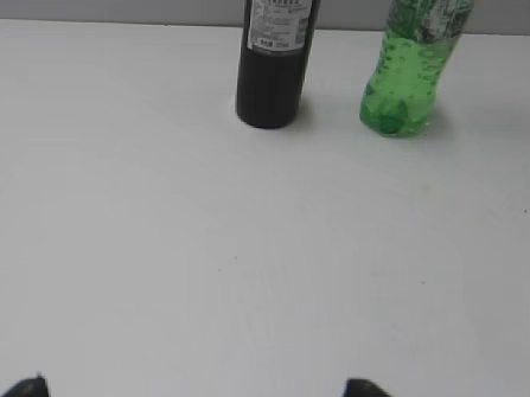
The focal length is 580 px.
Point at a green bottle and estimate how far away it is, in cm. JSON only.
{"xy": [423, 30], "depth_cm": 45.6}
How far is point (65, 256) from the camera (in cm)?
43.2
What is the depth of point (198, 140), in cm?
52.4
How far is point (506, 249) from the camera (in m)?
0.451
